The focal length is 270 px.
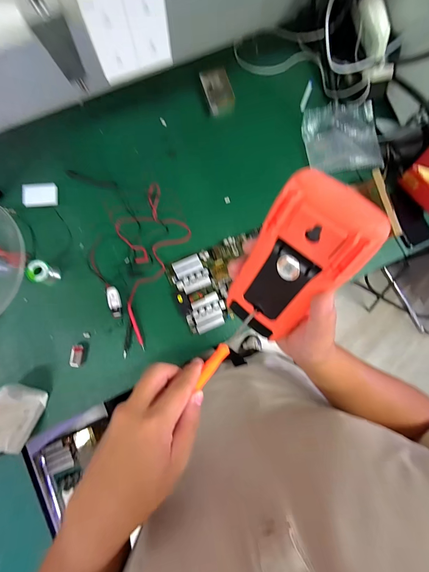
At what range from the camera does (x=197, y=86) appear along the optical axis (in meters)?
0.757

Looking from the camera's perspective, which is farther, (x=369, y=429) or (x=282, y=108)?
(x=282, y=108)

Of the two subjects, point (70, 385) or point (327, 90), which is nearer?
point (70, 385)

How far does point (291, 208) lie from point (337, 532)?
22.9cm

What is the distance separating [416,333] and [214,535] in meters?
1.703

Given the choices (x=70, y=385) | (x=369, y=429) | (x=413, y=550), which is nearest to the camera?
(x=413, y=550)

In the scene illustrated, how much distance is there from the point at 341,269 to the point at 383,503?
0.172 meters

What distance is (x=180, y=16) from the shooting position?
0.617 m

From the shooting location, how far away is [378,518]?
18.8 centimetres

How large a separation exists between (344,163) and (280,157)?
172mm

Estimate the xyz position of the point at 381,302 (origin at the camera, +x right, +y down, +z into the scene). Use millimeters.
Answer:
(903, 90, 1464)

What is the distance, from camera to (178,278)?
69.0 centimetres

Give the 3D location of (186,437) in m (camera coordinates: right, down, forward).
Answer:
(-0.024, 0.133, 0.238)

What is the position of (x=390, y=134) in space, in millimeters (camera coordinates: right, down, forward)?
(503, -434, 776)

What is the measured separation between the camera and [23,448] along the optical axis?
2.156 feet

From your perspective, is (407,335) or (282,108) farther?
(407,335)

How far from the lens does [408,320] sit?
1505 millimetres

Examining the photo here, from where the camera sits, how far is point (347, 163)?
2.443 ft

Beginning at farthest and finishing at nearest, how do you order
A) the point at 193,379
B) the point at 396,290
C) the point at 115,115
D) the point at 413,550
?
the point at 396,290, the point at 115,115, the point at 193,379, the point at 413,550

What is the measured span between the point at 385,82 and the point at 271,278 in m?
0.876

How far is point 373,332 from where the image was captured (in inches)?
59.73

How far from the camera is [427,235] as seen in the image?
2.520ft

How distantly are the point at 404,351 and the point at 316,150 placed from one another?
52.01 inches
